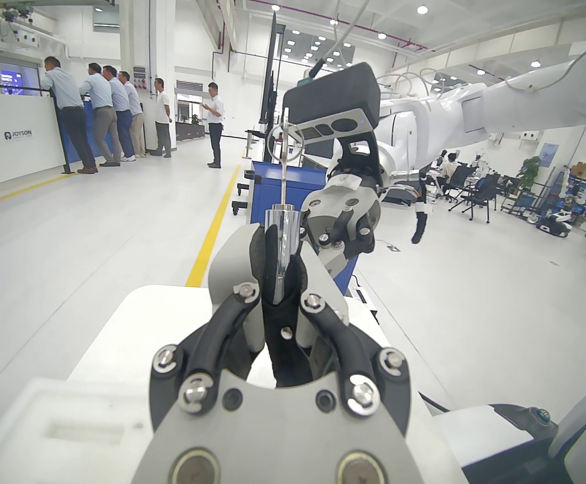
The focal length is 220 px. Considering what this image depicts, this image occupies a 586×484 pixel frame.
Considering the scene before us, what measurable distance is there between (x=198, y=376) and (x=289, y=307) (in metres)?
0.055

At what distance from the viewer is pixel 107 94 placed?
11.228 ft

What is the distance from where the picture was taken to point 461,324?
155.4 cm

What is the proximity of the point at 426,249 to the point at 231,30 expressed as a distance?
700.4cm

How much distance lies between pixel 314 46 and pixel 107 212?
21.788 feet

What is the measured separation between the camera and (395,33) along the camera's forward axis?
5.104 metres

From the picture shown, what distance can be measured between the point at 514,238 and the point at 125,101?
7508 mm

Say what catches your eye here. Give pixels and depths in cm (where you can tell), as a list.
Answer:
- lock (283, 220): 10.7 cm
- key (284, 156)

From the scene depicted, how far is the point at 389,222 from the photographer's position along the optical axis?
338.1cm

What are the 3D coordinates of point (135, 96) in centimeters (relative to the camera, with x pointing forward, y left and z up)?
(419.3, 291.5, 301.8)

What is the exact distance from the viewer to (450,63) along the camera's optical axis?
16.952 ft

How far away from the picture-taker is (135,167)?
393.4 centimetres

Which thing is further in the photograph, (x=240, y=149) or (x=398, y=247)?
(x=240, y=149)

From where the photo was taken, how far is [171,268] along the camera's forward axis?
1.573m

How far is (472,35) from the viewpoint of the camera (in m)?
4.226

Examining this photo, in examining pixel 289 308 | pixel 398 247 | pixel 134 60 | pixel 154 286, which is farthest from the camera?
pixel 134 60

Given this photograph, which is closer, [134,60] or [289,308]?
[289,308]

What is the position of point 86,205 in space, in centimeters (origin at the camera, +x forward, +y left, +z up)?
(228.1, 210.8, 44.4)
